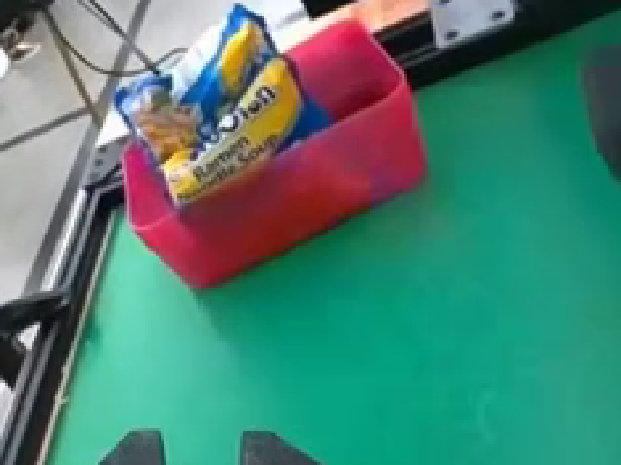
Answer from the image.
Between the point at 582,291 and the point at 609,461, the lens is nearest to the point at 609,461.
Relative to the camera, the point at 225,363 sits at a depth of 50.3 centimetres.
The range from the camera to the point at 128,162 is 59.5 centimetres.
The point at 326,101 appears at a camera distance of 60.1 centimetres.
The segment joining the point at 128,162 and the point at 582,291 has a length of 30.7 centimetres.
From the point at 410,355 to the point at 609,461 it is 11.3 centimetres.
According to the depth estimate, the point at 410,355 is 45.1 centimetres from the camera.
